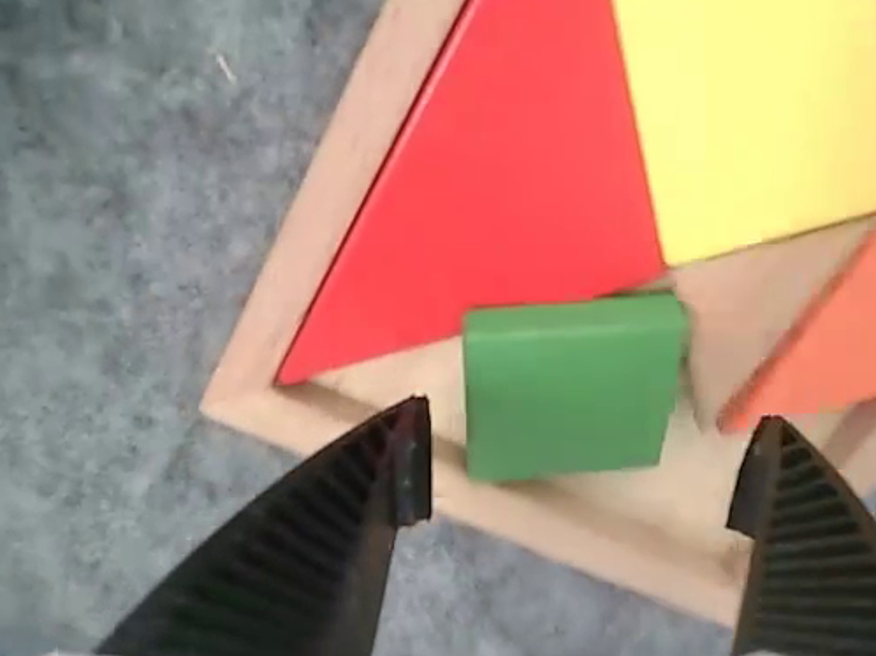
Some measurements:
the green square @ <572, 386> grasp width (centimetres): 3.7
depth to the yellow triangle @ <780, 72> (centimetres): 12.0
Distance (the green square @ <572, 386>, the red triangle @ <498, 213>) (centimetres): 3.3
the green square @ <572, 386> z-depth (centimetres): 13.7
